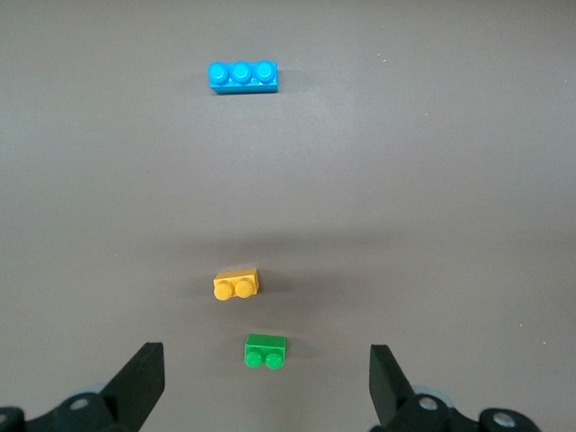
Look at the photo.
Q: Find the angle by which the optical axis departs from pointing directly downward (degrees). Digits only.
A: 9
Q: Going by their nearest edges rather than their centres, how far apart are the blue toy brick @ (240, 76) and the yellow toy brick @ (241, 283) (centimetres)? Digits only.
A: 26
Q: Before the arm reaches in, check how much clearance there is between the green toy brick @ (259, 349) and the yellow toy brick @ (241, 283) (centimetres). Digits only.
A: 8
